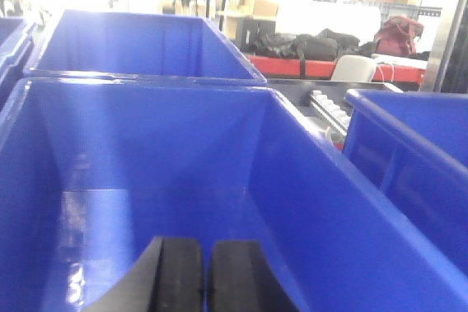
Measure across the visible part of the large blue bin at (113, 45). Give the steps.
True size ≈ 33.4 cm
Edges: (42, 43), (239, 51)
Size in the image = √((239 - 42)² + (51 - 43)²) = 197 px
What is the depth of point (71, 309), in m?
0.43
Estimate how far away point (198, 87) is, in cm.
55.9
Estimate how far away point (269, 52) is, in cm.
242.0
